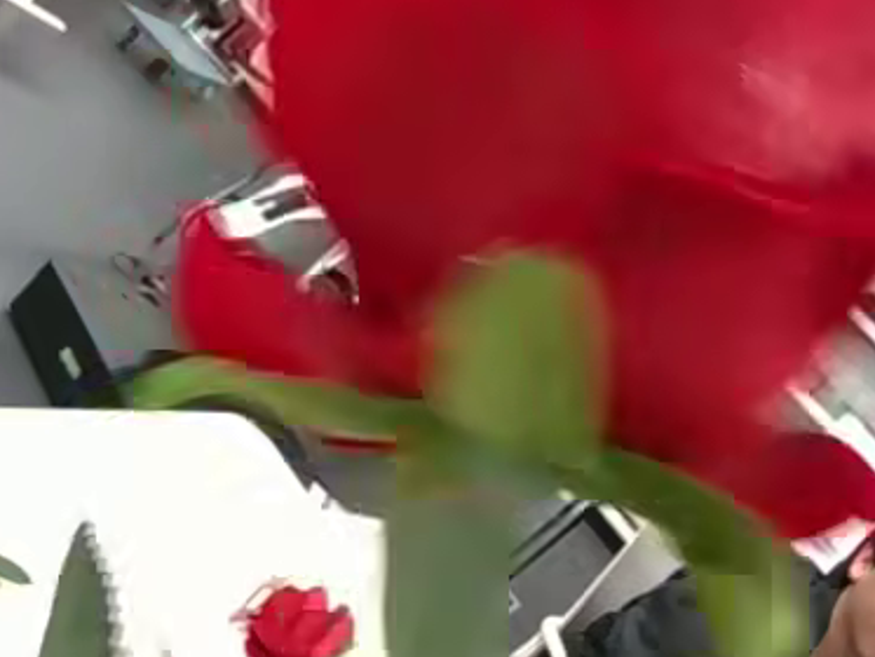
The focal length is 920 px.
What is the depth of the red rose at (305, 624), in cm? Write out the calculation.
Real size: about 7.8 cm
Opposite edges: (247, 654), (340, 608)
Apparent size = sqrt((340 - 247)^2 + (654 - 608)^2) = 104 px
Depth = focal length * real size / apparent size = 920 * 7.8 / 104 = 69.0 cm
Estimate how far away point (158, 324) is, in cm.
247.7
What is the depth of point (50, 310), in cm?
223.9
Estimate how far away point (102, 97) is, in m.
4.247
